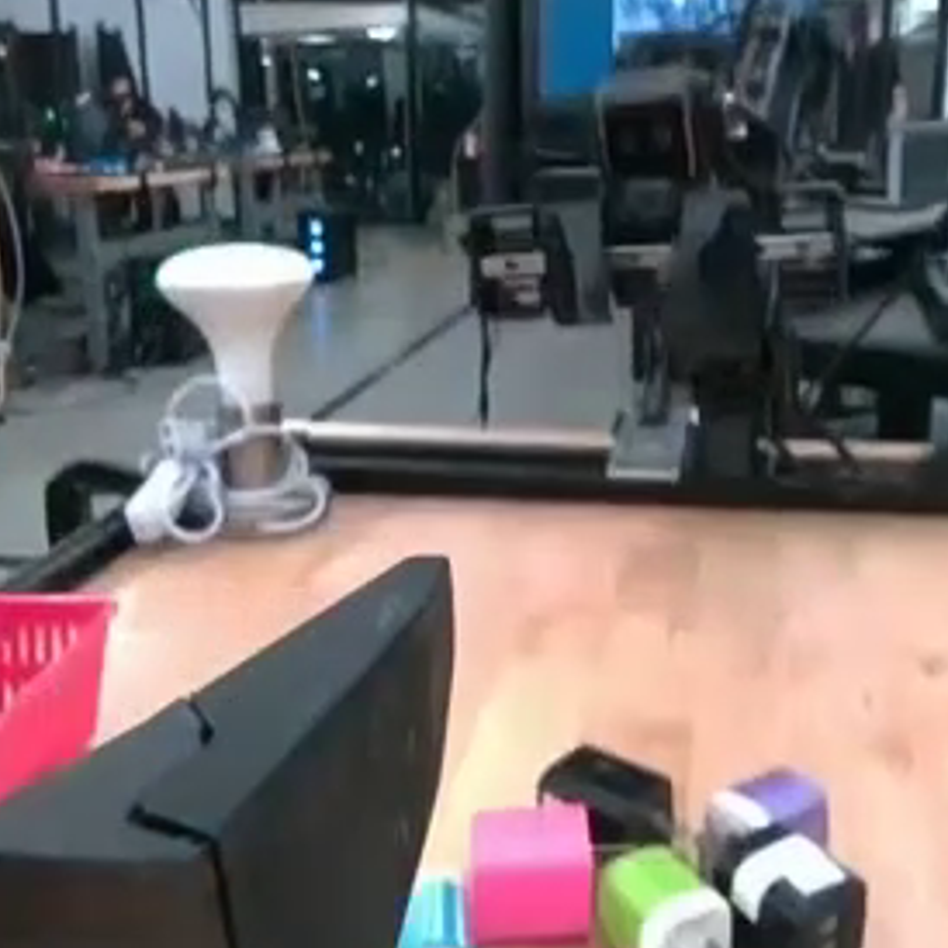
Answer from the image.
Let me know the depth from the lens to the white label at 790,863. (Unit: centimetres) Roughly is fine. The white label at 790,863 sits about 36 centimetres away.
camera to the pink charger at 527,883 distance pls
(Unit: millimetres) I'd say 360 millimetres.
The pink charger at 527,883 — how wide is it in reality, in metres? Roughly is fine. About 0.04 metres across.
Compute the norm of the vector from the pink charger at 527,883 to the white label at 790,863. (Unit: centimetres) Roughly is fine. ~9 centimetres
